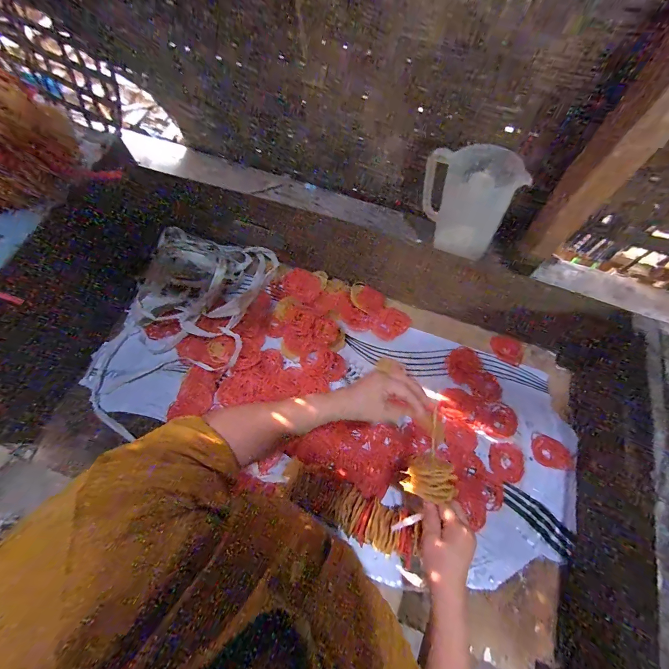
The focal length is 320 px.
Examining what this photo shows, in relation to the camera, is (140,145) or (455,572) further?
(140,145)

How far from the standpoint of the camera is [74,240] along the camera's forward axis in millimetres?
539

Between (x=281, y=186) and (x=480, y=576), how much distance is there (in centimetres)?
81.6

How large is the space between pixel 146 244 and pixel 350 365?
48.5 cm

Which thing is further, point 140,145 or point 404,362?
point 140,145

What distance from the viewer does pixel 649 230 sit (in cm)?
56.1

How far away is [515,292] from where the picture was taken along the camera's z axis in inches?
24.60

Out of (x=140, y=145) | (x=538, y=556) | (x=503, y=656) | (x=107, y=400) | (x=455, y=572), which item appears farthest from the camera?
(x=140, y=145)

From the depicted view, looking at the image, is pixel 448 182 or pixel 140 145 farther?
pixel 140 145

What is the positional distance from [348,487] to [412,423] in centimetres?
16.6

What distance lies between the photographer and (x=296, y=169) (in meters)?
0.684

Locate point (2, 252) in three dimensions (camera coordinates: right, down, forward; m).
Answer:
(-0.475, -0.118, 0.459)

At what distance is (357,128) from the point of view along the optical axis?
58.7 cm

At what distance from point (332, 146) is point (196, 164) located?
0.340 m

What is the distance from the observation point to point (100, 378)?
624 millimetres

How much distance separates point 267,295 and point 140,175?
0.314 metres

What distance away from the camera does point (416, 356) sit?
665 millimetres

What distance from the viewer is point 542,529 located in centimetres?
53.5

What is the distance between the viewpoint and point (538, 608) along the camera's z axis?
49.2 centimetres

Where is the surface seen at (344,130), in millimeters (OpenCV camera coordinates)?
(19, -378, 596)

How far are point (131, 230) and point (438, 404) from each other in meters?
0.681

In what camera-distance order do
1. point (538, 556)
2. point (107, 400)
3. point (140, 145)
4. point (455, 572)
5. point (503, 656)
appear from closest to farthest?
point (455, 572) < point (503, 656) < point (538, 556) < point (107, 400) < point (140, 145)

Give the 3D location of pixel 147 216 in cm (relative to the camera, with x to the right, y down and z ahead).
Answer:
(-36.7, -23.3, 63.2)
